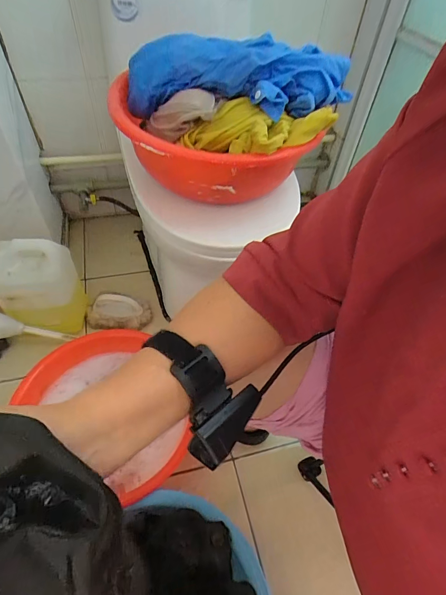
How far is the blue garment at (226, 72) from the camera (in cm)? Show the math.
Edges: (129, 75), (345, 78)
Actual size ≈ 32.7 cm
Size in the image = √((345 - 129)² + (78 - 75)²) = 216 px
Focal length ≈ 340 px
Depth = focal length · actual size / size in the image = 340 · 32.7 / 216 = 51.5 cm
